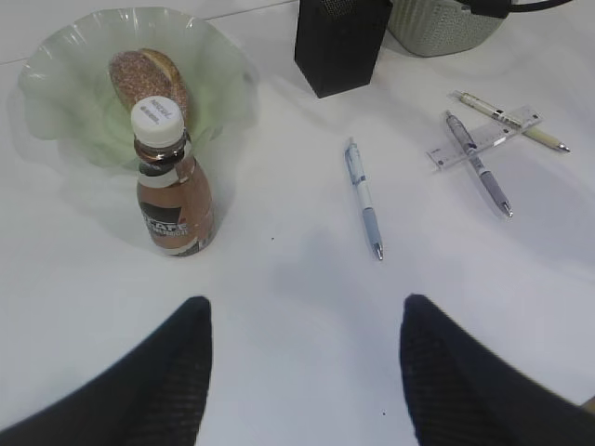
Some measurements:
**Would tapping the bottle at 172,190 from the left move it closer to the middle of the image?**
yes

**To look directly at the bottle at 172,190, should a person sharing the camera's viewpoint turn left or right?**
left

